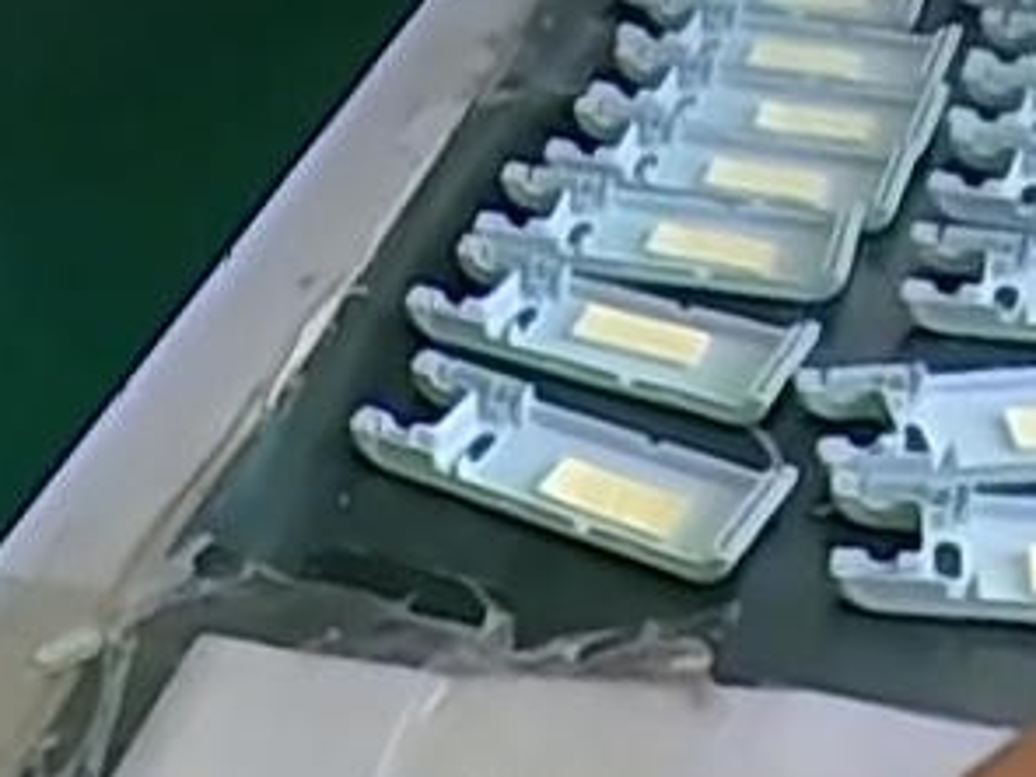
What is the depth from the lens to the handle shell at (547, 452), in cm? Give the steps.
Opposite edges: (361, 407), (764, 531)
True size across the view ≈ 10.4 cm
Size in pixels = sqrt((764 - 361)^2 + (531 - 407)^2) = 422 px
Focal length ≈ 2070 px
Depth = focal length * true size / size in pixels = 2070 * 10.4 / 422 = 51.0 cm
